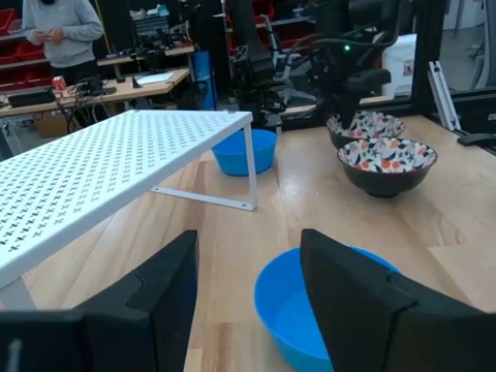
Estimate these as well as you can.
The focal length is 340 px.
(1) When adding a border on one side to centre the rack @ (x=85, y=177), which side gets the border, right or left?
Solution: Left.
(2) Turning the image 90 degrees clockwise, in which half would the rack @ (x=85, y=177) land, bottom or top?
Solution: Top.
